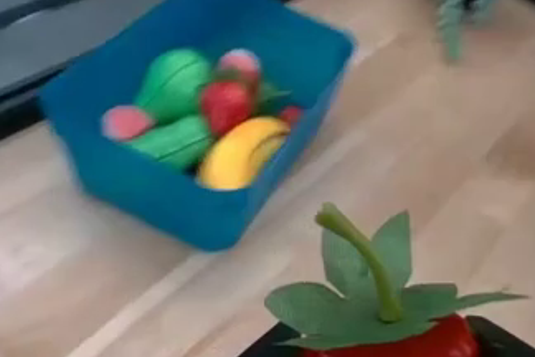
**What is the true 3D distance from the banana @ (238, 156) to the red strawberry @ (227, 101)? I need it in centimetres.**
3.7 cm

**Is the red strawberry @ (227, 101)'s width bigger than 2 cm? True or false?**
true

